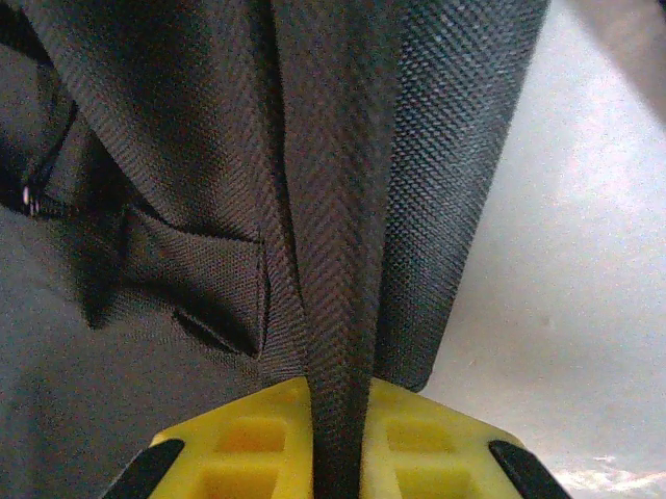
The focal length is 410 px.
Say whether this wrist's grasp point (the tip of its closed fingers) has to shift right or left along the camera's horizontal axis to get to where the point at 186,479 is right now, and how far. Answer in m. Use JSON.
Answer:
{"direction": "left", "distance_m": 0.021}

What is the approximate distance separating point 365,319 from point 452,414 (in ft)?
0.080

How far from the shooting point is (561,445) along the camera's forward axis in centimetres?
9.7

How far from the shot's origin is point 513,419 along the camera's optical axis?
104 mm

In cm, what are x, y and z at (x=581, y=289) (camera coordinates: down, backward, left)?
(0.8, -8.3, -5.1)

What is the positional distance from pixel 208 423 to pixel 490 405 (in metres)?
0.074

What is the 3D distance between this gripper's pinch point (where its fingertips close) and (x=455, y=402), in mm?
37

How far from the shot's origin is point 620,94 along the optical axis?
0.230 ft

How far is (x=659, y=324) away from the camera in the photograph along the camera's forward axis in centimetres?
7.7

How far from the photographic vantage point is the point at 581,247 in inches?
3.18

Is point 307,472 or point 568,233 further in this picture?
point 568,233

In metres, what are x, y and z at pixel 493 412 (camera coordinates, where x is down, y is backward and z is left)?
(0.043, -0.107, -0.043)

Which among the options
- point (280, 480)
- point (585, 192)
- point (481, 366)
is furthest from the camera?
point (481, 366)

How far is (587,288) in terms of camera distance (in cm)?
8.2

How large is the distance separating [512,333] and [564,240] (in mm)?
25

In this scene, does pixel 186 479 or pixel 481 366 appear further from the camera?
pixel 481 366

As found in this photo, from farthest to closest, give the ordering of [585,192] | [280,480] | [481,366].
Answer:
[481,366] → [585,192] → [280,480]

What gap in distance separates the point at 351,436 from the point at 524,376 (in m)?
0.051

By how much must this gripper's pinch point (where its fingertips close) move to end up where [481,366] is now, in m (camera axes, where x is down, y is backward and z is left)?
(-0.004, -0.009, -0.036)

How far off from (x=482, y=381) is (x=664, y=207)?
0.057 m

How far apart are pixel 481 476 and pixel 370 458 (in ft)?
0.051

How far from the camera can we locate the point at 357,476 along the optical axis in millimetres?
71

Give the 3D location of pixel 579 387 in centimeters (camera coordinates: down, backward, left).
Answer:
(3.0, -8.9, -5.5)

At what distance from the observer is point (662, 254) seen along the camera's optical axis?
0.073 m

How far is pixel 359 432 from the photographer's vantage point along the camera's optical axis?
0.227 feet
